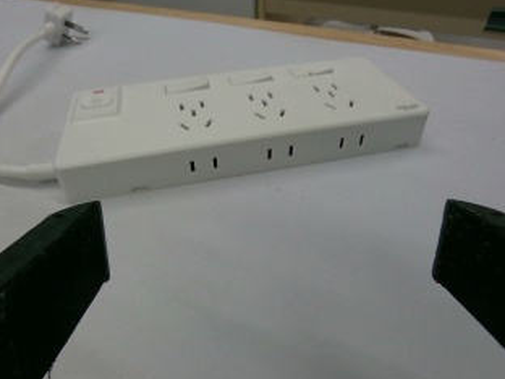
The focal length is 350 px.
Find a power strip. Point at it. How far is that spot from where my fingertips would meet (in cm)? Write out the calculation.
Where the fingertips would meet: at (266, 209), depth ~ 11.2 cm
Power strip: at (245, 120), depth ~ 20.4 cm
Forward = object depth - fingertip depth = 20.4 - 11.2 = 9.2 cm
Right of the fingertips ~ -0.5 cm
Down from the fingertips ~ -4.6 cm
Straight-line distance = sqrt(forward**2 + right**2 + down**2) = sqrt(9.2**2 + (-0.5)**2 + (-4.6)**2) = 10.3 cm
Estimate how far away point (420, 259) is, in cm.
15.7
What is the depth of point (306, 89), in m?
0.23
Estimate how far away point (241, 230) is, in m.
0.17
